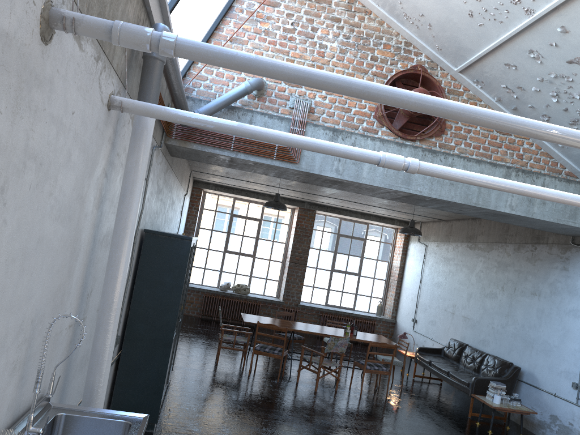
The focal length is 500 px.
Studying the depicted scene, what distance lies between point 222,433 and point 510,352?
617 centimetres

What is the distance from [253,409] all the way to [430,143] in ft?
15.0

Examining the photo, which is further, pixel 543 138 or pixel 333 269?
pixel 333 269

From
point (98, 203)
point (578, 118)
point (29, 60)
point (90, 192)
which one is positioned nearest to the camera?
point (29, 60)

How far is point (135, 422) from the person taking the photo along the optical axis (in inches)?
119

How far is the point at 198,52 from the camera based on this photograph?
213cm

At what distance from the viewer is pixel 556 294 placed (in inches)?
343

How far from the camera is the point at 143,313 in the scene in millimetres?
5841

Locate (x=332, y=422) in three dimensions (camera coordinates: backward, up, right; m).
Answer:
(-7.31, -2.98, 0.62)

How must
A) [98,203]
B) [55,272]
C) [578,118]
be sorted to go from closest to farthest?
[55,272]
[98,203]
[578,118]

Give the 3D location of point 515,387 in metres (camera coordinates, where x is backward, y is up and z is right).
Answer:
(-9.32, -3.16, 4.19)

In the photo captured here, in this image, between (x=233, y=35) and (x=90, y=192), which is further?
(x=233, y=35)

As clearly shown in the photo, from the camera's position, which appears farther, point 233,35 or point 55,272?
point 233,35

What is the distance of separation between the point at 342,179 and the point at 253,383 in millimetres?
4014

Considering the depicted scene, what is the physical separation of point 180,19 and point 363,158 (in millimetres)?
2900

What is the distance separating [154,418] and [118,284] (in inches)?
118

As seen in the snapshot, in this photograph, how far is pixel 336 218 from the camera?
636 inches

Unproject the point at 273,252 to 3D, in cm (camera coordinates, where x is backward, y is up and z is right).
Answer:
(-1581, -111, -51)

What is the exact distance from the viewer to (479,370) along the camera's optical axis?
32.5ft

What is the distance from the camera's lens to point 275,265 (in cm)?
1580

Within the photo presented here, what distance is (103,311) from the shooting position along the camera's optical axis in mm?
3470

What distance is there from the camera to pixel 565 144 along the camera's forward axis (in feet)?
7.90

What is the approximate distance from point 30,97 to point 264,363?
8918 mm
